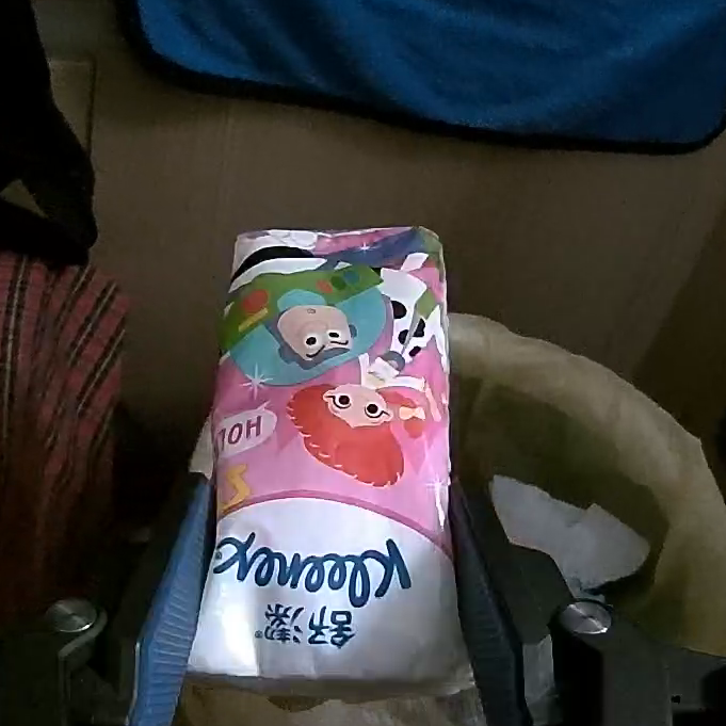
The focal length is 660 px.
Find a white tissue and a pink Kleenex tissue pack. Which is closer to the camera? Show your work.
White tissue: pixel (593, 548), depth: about 27.0 cm
Pink Kleenex tissue pack: pixel (333, 563), depth: about 10.2 cm
Comparison: 10.2 < 27.0
Answer: pink Kleenex tissue pack
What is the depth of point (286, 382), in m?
0.126
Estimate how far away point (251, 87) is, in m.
0.278
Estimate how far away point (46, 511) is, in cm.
22.7
